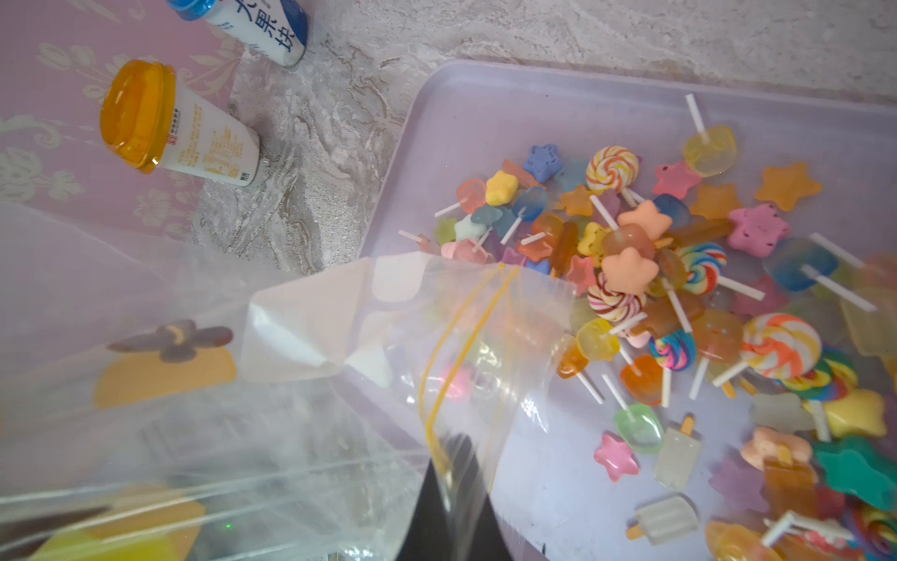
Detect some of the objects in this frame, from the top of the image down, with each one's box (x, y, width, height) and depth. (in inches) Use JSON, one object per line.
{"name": "translucent lollipop charm", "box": [683, 94, 55, 83], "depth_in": 6.5}
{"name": "swirl lollipop charm", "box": [586, 145, 54, 63], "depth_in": 6.9}
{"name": "star-shaped charm", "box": [654, 161, 48, 39], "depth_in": 6.7}
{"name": "star-shaped charm", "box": [755, 162, 67, 49], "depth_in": 6.0}
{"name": "star-shaped charm", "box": [690, 184, 53, 35], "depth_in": 6.4}
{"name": "star-shaped charm", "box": [555, 185, 39, 31], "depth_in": 7.5}
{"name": "star-shaped charm", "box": [617, 201, 56, 40], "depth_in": 6.3}
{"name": "star-shaped charm", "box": [435, 218, 22, 27], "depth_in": 9.2}
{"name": "star-shaped charm", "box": [517, 238, 36, 23], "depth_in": 7.5}
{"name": "swirl lollipop charm", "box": [676, 242, 89, 59], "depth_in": 6.0}
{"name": "star-shaped charm", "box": [601, 247, 58, 48], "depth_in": 6.1}
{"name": "star-shaped charm", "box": [566, 255, 31, 40], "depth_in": 7.0}
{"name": "star-shaped charm", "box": [731, 275, 59, 42], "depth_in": 5.7}
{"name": "swirl lollipop charm", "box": [713, 314, 109, 73], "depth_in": 5.3}
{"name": "swirl lollipop charm", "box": [649, 330, 48, 77], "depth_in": 6.0}
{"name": "popsicle charm", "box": [654, 416, 48, 76], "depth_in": 6.4}
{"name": "star-shaped charm", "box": [594, 433, 46, 50], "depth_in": 6.9}
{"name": "star-shaped charm", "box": [709, 455, 60, 58], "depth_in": 5.8}

